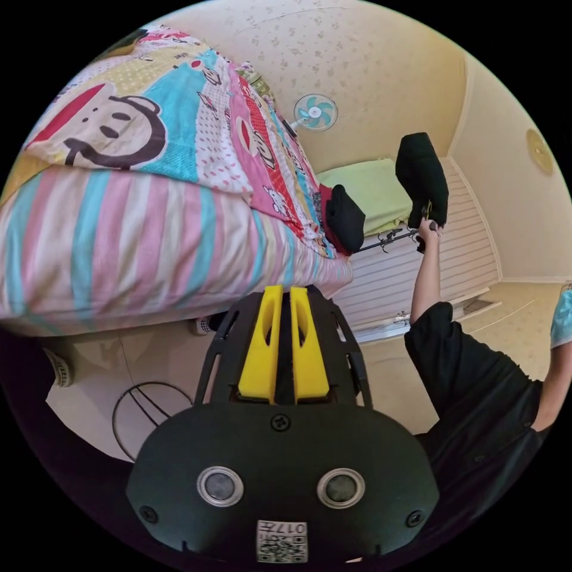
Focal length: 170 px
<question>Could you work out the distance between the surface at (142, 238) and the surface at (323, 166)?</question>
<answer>A straight line from the surface at (142, 238) to the surface at (323, 166) would be 260 cm long.</answer>
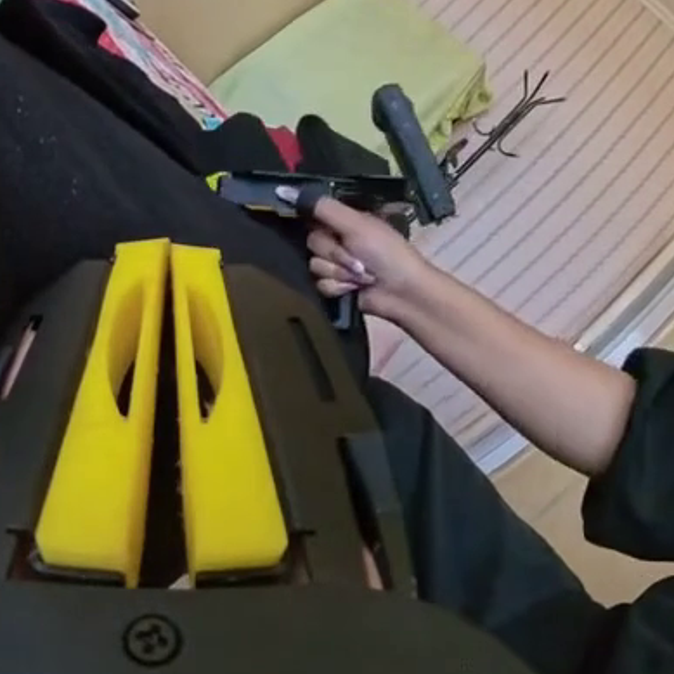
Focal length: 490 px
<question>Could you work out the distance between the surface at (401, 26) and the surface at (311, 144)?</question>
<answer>A straight line from the surface at (401, 26) to the surface at (311, 144) would be 201 cm long.</answer>
